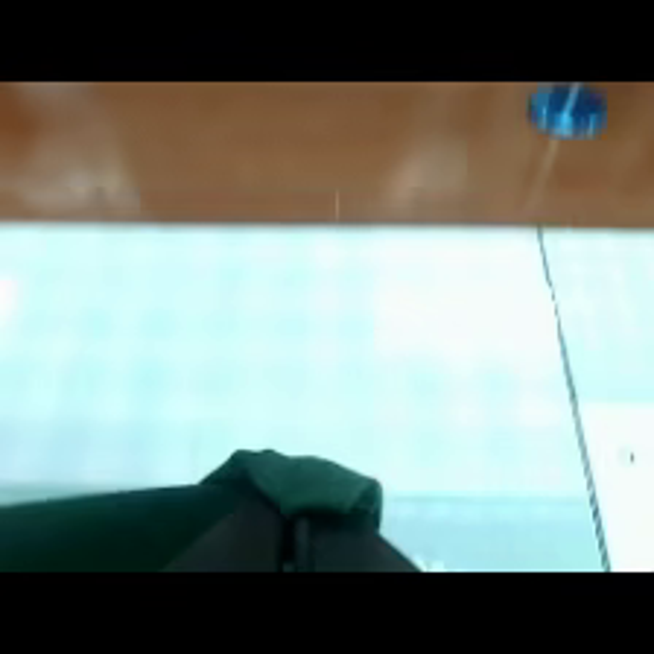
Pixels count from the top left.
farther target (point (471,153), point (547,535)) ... Point (471,153)
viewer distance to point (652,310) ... 80.2 centimetres
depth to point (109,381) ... 76.6 centimetres
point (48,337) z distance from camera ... 79.7 centimetres
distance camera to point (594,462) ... 70.7 centimetres
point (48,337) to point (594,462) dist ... 62.9 centimetres
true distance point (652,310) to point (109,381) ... 64.6 centimetres
